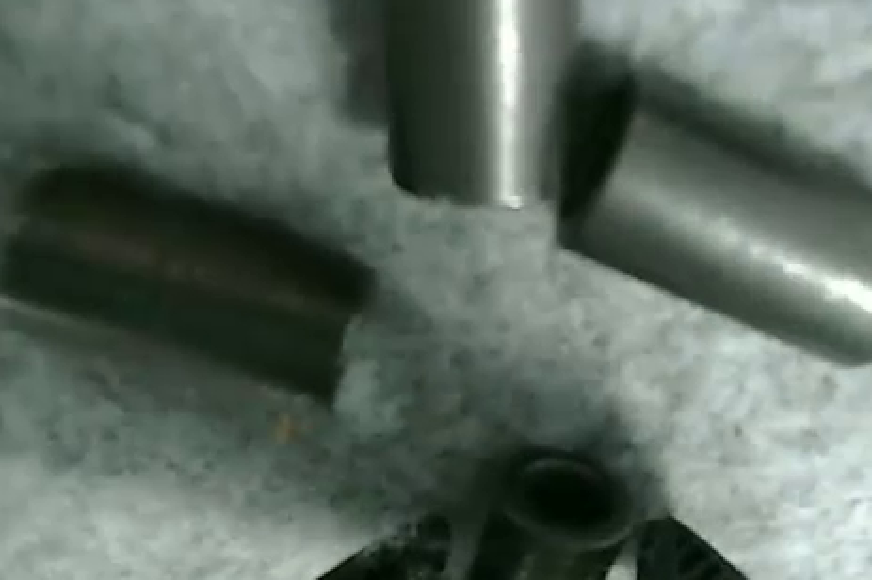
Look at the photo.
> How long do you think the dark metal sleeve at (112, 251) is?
~0.031 metres
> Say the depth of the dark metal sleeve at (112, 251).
~0.081 metres
